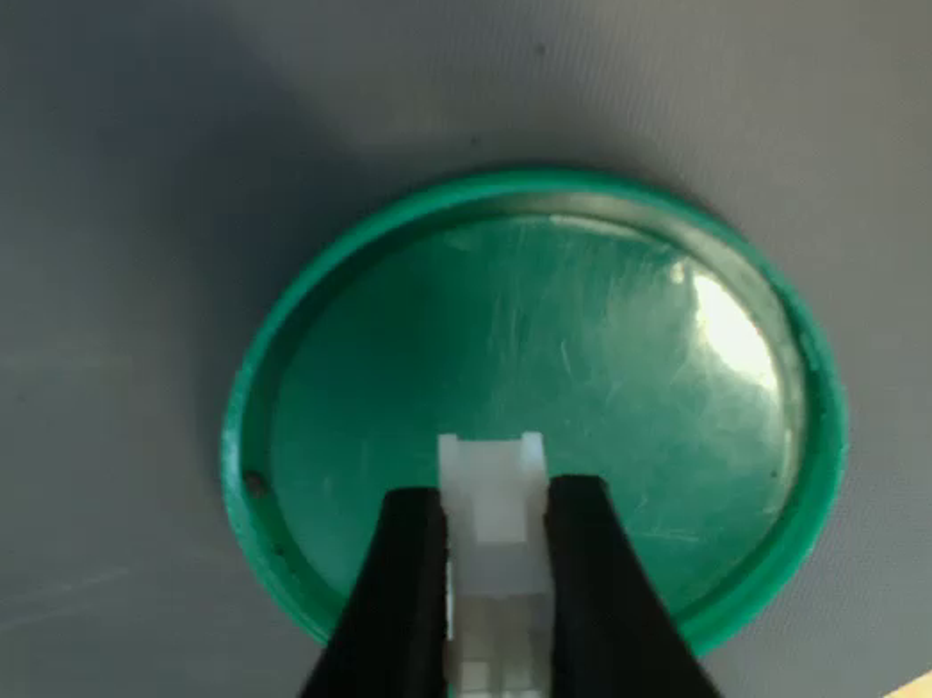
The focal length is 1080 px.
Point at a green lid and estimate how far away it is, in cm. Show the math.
Position in the image: (619, 360)
Endpoints: (228, 397), (846, 421)
Apparent span = √((846 - 228)² + (421 - 397)²) = 618 px
Actual span ≈ 8.8 cm
Depth = focal length × actual span / apparent span = 1080 × 8.8 / 618 = 15.4 cm
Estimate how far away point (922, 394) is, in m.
0.160
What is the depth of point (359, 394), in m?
0.154
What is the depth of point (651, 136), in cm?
14.2
